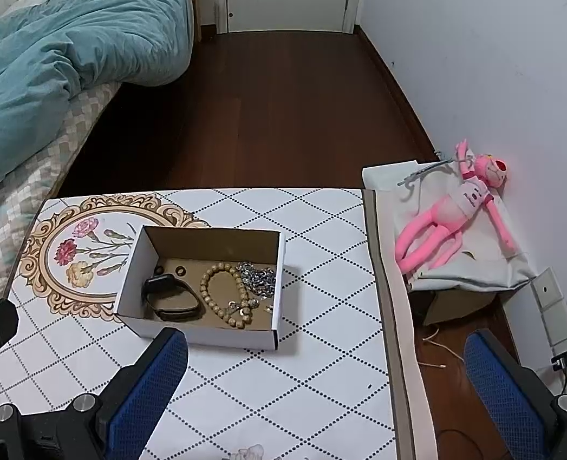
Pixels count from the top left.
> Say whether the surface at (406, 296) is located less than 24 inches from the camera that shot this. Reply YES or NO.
YES
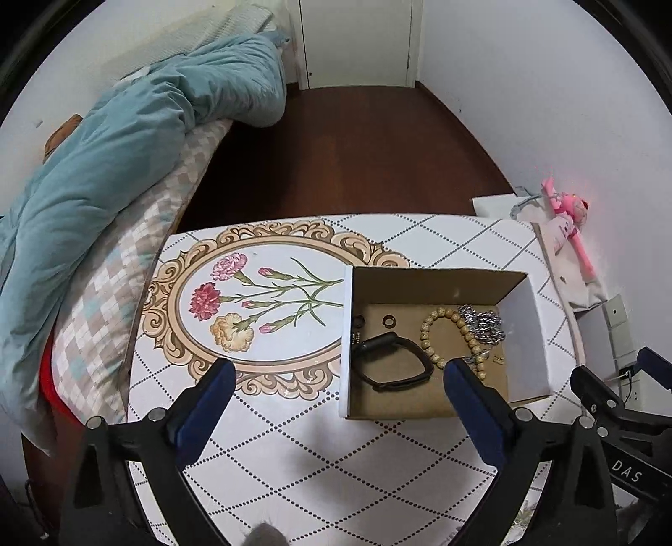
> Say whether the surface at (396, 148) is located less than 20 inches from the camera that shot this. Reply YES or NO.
NO
